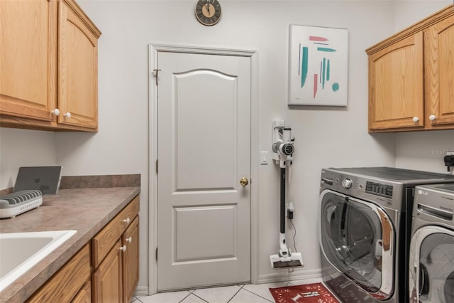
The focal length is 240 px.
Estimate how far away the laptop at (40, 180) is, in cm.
146.2
